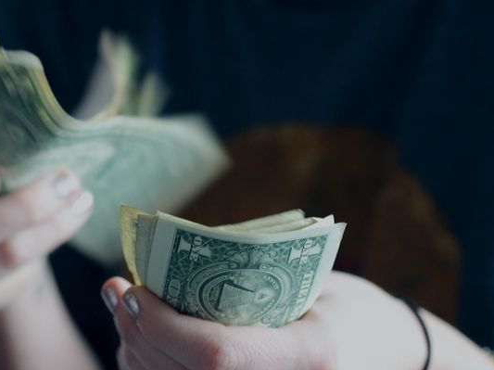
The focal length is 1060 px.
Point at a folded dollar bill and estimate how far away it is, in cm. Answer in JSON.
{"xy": [231, 264], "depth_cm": 38.0}
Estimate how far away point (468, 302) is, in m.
0.568
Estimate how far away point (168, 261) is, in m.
0.383
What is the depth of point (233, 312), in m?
0.390
